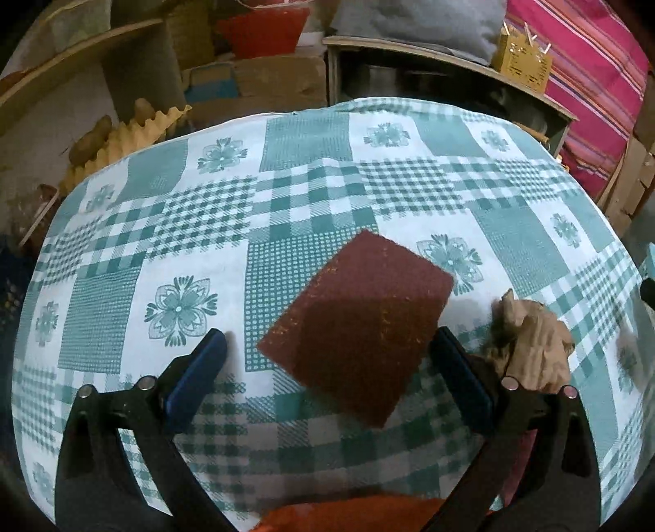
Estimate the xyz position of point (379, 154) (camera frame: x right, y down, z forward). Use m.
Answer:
(0.045, -0.092, 0.202)

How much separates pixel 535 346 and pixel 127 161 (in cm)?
36.7

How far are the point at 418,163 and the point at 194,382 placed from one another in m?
0.217

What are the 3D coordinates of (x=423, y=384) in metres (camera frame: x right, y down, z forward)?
(0.044, 0.056, 0.099)

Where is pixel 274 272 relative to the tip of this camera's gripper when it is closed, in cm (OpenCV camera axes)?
(-2.8, -2.8, 0.4)

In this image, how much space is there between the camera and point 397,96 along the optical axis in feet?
2.045

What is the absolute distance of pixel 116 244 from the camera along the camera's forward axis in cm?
14.8

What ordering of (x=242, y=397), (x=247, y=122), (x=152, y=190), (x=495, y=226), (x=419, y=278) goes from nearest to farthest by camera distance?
(x=242, y=397) < (x=419, y=278) < (x=495, y=226) < (x=152, y=190) < (x=247, y=122)

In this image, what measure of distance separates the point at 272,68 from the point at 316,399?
563 mm

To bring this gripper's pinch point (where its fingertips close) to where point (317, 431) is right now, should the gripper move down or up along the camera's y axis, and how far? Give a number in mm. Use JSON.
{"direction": "down", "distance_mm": 36}

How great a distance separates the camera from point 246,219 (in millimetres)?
158

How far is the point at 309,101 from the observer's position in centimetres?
44.8

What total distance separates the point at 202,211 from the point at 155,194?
67 mm

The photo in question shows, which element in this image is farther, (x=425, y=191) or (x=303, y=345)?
(x=425, y=191)

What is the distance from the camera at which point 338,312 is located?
10.9 cm

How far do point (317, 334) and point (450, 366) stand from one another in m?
0.058

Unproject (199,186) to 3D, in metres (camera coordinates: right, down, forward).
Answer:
(-0.104, -0.060, 0.181)

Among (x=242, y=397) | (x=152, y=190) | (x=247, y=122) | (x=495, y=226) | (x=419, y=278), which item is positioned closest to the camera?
(x=242, y=397)

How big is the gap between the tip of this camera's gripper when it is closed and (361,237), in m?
0.050

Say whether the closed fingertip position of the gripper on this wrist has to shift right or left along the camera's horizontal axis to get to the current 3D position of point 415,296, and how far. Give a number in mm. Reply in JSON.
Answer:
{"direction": "right", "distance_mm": 42}

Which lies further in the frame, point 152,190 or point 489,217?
point 152,190

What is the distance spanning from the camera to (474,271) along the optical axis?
0.133 metres

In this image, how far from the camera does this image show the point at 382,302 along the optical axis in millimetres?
112

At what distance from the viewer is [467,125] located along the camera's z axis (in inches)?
9.85

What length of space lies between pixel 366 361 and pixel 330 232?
0.080m

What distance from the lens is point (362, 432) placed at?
87mm

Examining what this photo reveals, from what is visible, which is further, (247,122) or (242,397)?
(247,122)
